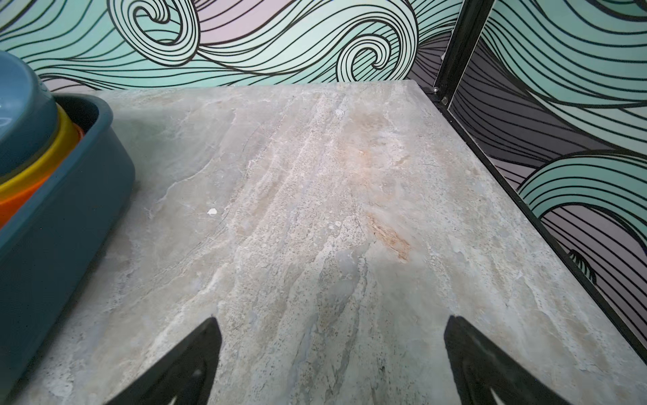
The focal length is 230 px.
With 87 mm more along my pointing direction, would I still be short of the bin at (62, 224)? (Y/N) N.
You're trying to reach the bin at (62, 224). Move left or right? Left.
